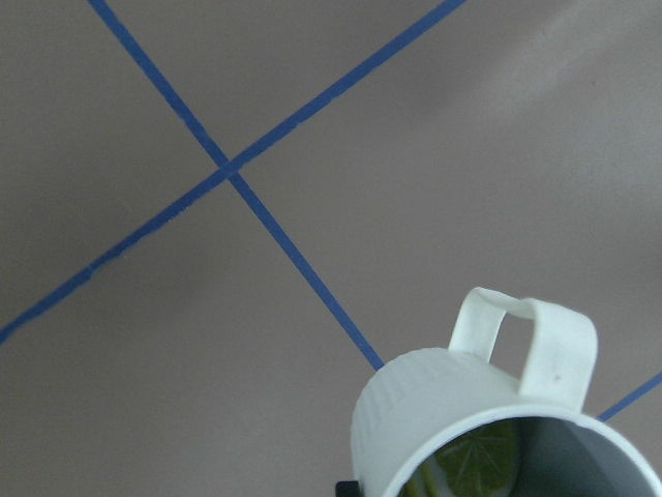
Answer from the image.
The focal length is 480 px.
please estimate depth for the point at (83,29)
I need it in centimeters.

About 32.3 centimeters from the camera.

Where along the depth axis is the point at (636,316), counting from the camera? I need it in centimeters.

Close to 41.9 centimeters.

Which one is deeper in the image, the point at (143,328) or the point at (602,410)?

The point at (602,410) is further away.

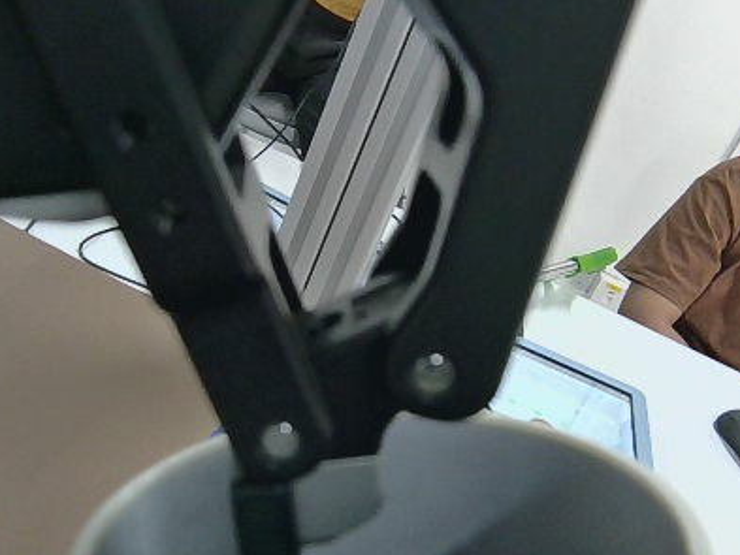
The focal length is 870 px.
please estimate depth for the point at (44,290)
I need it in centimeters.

About 60.9 centimeters from the camera.

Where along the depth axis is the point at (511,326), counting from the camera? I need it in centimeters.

Close to 10.3 centimeters.

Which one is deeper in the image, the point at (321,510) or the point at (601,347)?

The point at (601,347) is further away.

